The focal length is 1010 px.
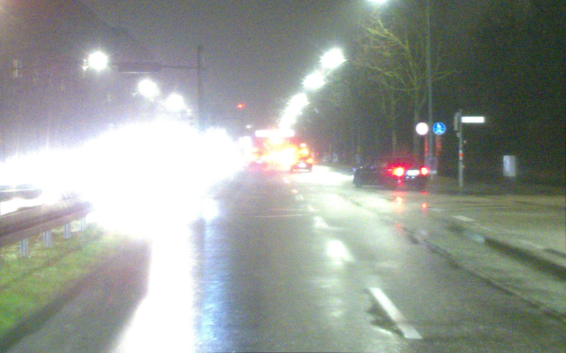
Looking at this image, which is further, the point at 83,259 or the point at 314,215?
the point at 314,215

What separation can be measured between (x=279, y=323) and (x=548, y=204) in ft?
67.0

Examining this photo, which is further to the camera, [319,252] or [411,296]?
[319,252]

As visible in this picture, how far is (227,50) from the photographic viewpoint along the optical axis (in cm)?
4207

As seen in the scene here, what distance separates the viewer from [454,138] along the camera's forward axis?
5259 centimetres

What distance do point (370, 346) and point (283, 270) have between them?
17.1ft

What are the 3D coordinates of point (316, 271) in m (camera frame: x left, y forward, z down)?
(-0.46, 13.27, 1.29)

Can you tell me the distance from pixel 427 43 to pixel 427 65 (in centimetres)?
136

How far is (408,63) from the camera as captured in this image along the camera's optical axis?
60690mm

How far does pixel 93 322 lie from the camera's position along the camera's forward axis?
9.37 metres

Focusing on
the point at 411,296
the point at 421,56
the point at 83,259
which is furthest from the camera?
the point at 421,56

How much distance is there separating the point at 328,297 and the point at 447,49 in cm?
4883

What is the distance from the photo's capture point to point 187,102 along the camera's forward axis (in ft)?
138

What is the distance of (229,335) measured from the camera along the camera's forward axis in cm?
869

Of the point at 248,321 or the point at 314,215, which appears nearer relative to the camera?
the point at 248,321

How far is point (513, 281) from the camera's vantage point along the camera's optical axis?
12282 millimetres

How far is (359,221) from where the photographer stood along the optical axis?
22516mm

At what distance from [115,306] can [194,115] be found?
32157mm

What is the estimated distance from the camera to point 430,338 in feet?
28.1

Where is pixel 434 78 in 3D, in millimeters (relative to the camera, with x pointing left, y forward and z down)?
(-8713, 57506, -5369)

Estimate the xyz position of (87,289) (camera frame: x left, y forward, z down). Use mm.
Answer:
(2108, 10983, 1267)

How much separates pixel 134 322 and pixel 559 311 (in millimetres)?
4220

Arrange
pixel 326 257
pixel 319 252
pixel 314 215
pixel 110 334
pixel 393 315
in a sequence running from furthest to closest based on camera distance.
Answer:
pixel 314 215 > pixel 319 252 > pixel 326 257 > pixel 393 315 > pixel 110 334
